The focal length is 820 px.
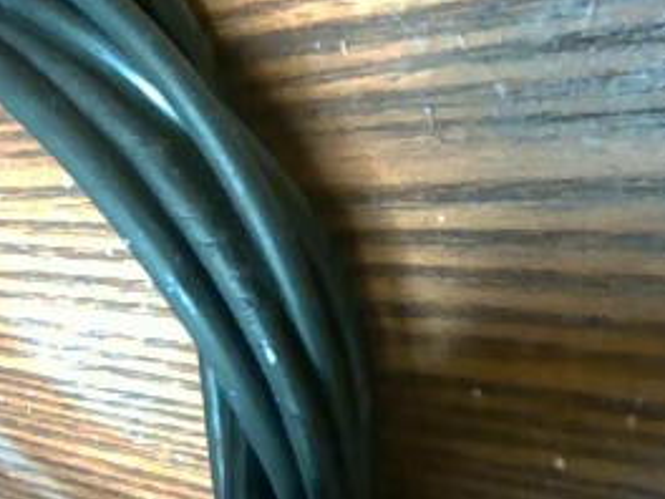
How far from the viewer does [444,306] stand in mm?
80

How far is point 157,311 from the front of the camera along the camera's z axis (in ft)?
0.333

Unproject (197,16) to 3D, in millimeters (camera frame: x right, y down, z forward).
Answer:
(-13, -23, 82)

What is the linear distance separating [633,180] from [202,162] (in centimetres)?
3.8

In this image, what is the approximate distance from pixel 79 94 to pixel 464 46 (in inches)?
1.46

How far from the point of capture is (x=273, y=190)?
0.253ft

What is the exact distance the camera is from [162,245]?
0.252ft

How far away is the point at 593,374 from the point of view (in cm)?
7.4

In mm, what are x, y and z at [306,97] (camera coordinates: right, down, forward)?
(-3, -15, 79)

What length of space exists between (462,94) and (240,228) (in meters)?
0.023

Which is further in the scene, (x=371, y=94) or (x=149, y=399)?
(x=149, y=399)

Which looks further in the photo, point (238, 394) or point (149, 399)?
point (149, 399)

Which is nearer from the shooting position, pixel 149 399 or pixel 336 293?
pixel 336 293

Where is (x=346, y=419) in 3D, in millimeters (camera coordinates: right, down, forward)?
(1, 17, 80)

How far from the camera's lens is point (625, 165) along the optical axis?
0.066 metres

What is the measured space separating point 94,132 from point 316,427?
3.5cm

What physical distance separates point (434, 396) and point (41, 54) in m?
0.053

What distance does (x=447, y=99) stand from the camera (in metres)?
0.072

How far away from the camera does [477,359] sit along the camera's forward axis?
0.080m

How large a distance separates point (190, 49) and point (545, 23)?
0.110ft

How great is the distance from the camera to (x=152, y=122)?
78 mm
